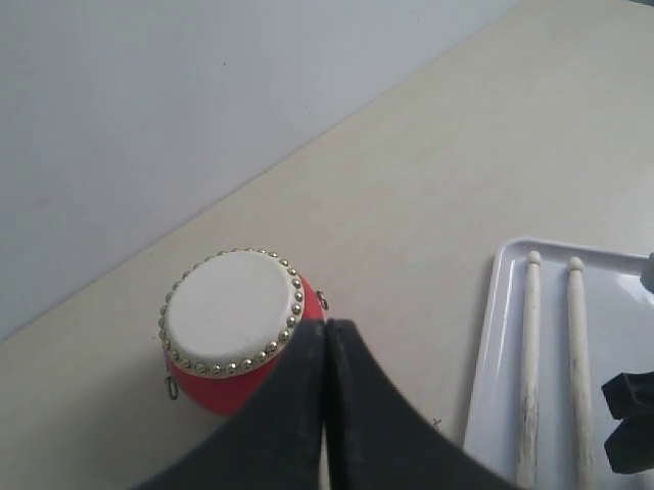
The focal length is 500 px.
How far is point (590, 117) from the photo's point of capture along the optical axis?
0.653 metres

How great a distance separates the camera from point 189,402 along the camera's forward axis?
1.591 feet

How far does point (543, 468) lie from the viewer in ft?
1.291

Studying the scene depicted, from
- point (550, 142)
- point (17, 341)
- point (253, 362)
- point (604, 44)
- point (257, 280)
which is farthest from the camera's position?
point (604, 44)

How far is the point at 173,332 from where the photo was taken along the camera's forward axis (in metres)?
0.411

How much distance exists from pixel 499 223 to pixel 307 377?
1.694 ft

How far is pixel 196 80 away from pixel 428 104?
343 mm

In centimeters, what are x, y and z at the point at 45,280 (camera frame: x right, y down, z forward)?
(-31.5, 6.6, 57.4)

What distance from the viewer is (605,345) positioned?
0.450 m

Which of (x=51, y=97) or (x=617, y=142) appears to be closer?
(x=51, y=97)

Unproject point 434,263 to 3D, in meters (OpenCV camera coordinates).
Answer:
(0.118, 0.045, 0.542)

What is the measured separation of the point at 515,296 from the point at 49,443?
470 millimetres

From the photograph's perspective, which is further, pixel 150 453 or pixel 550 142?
pixel 550 142

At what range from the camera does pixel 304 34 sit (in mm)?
626

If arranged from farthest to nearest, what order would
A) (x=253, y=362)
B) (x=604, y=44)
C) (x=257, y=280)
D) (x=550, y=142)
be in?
(x=604, y=44) > (x=550, y=142) > (x=257, y=280) > (x=253, y=362)

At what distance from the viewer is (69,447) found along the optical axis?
47.6 centimetres

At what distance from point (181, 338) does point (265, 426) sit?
35.4 cm

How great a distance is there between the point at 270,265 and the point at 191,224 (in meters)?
0.250

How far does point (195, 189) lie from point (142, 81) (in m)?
0.159

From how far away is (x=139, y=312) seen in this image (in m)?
0.571

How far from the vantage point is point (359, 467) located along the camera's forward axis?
63 millimetres

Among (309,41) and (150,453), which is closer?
(150,453)

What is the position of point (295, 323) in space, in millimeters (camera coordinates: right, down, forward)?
(-23, 81, 403)
